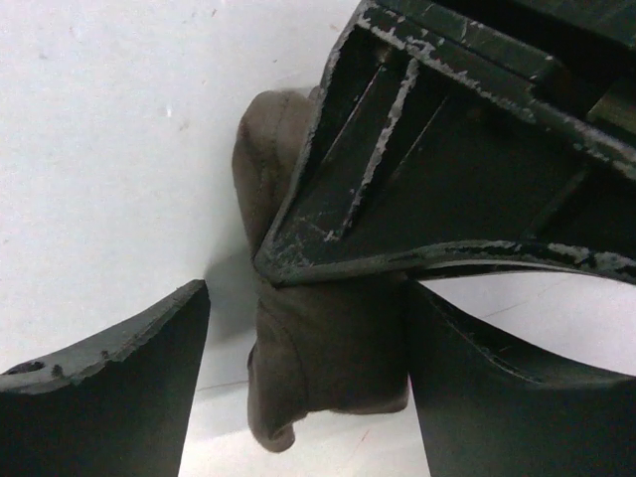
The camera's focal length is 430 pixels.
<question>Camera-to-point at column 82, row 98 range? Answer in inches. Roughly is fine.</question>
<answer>approx. 5 in</answer>
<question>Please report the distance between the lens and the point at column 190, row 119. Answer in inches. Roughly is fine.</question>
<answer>approx. 6 in</answer>
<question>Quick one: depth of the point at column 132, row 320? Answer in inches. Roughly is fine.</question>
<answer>approx. 4 in</answer>
